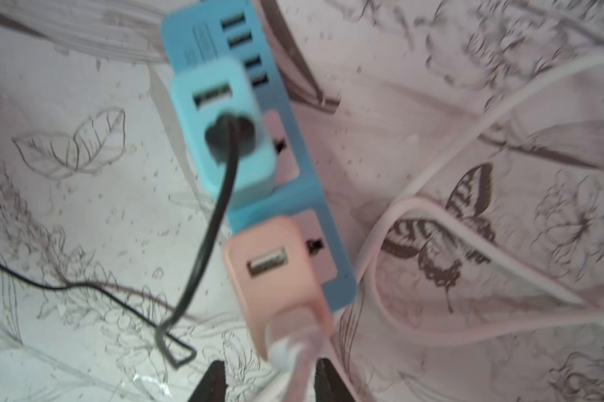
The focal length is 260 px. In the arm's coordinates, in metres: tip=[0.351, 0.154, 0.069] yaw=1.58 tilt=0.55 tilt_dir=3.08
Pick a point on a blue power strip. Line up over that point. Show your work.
Blue power strip: pixel (213, 29)
Spot straight below the gripper: (272, 376)
Offset right in the picture ≈ -0.030 m
Offset up in the picture ≈ 0.144 m
Picture right, in the arm's axes = (cos(yaw), sin(yaw)) = (cos(1.58), sin(1.58)) = (-0.009, 1.000)
Picture up, in the arm's axes = (-sin(yaw), cos(yaw)) = (-1.000, -0.009)
Move = offset right * picture right + offset up * picture up = -0.030 * (-0.009, 1.000) + 0.144 * (-1.000, -0.009) = (-0.144, -0.031) m
Target = tip + move = (0.351, 0.154) + (-0.144, -0.031) = (0.207, 0.123) m
Distance to move = sqrt((-0.144)^2 + (-0.031)^2) = 0.147 m
Lined up before moving (within 0.02 m)? 0.147 >= 0.02, so no
